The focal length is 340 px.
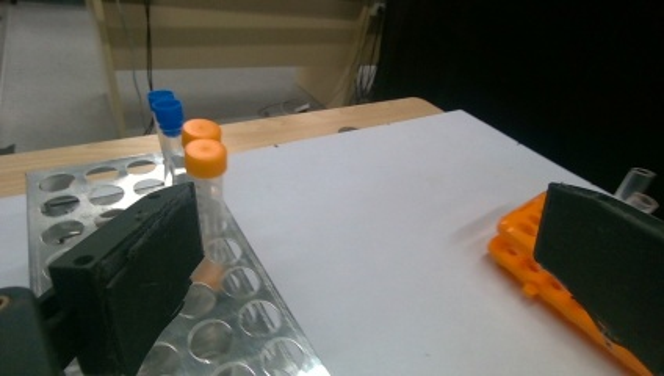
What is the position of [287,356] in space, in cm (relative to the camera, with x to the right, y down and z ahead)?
(-2.0, 7.6, 15.3)

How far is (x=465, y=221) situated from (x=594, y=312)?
312mm

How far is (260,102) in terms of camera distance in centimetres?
205.6

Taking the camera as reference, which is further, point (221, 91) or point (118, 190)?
point (221, 91)

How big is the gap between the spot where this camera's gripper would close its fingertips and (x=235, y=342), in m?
0.095

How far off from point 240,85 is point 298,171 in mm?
2017

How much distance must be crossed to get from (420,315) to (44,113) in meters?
1.973

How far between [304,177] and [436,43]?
126.9 centimetres

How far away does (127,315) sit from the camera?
0.061m

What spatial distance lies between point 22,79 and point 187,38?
44.40 inches

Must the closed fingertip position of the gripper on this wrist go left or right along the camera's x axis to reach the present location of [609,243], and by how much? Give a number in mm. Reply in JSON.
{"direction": "right", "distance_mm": 50}

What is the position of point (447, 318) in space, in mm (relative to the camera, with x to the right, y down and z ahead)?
(93, 105, 271)

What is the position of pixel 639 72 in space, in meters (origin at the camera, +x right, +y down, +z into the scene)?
(0.808, -0.302, 0.885)

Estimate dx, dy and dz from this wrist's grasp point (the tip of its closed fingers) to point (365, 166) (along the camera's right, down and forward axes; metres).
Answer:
(0.033, -0.028, 0.315)

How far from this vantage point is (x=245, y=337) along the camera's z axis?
15.5 centimetres

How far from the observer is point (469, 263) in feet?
1.068

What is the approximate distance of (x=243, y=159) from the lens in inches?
15.38

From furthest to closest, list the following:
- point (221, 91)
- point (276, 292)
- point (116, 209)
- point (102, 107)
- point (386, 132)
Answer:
point (221, 91)
point (102, 107)
point (386, 132)
point (116, 209)
point (276, 292)

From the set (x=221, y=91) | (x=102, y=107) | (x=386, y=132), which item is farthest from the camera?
(x=221, y=91)

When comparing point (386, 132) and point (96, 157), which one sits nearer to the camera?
point (96, 157)

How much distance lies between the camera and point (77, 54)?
7.068ft

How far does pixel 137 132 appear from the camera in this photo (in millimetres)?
1551

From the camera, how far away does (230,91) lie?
6.952 ft

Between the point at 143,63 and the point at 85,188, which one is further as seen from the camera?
the point at 143,63

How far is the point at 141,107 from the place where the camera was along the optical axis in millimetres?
1493

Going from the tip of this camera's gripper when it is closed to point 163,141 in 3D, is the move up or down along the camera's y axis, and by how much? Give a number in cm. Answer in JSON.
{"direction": "up", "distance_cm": 3.2}

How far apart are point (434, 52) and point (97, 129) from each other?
5.050ft
